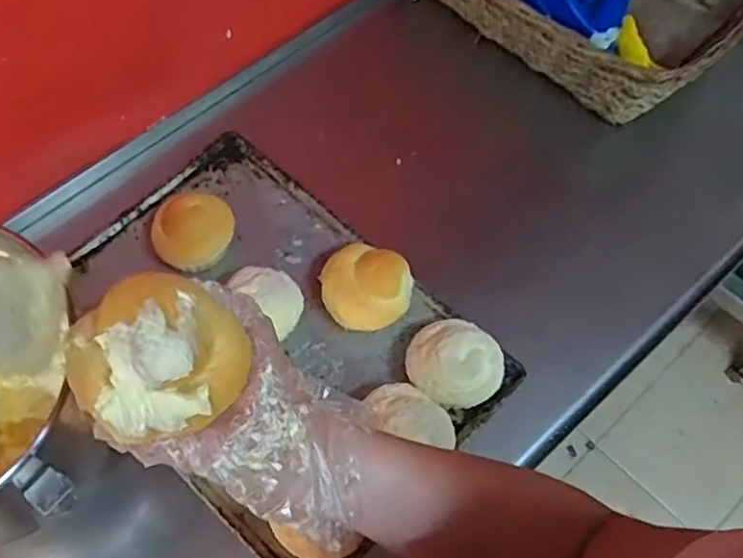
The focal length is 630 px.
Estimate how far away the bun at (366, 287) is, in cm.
67.2
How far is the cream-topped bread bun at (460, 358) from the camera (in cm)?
63.1
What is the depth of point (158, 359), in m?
0.315
